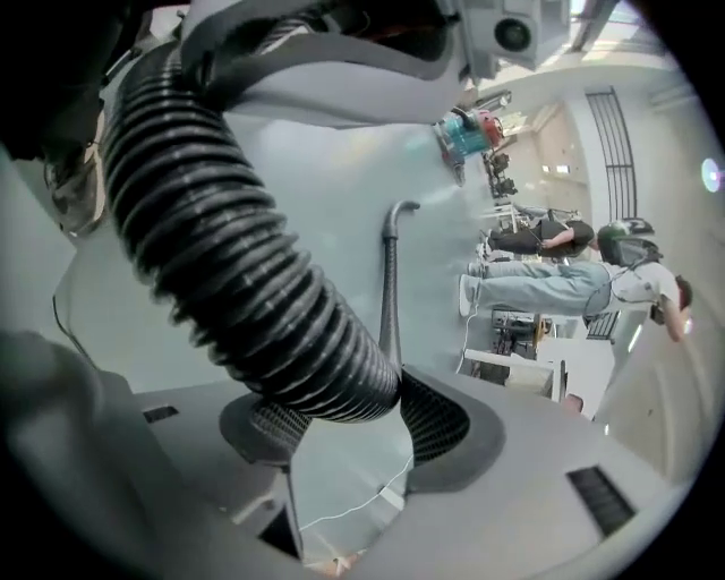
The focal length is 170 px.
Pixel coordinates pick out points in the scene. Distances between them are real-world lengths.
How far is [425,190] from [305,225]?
27.82 inches

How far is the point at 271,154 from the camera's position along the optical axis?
1.063ft

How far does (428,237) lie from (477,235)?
3.986 ft

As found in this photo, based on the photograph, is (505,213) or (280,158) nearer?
(280,158)

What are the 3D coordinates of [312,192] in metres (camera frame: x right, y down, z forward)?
(-0.121, -0.236, 0.399)

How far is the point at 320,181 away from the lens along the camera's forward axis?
41.3 cm

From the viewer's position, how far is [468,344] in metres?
1.31

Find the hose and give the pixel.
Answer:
(215, 238)

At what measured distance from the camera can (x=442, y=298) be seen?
885 millimetres

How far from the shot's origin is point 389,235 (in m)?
0.54

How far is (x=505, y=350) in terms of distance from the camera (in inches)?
118.51

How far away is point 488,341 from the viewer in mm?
2196

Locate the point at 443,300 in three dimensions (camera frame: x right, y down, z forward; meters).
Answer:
(0.464, 0.091, 0.897)

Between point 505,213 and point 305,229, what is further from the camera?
point 505,213

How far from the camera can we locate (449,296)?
95.2 cm

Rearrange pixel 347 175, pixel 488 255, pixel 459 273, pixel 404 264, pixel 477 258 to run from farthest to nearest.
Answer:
pixel 488 255, pixel 477 258, pixel 459 273, pixel 404 264, pixel 347 175

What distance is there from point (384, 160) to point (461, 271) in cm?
92.2

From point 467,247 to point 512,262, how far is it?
0.37 m
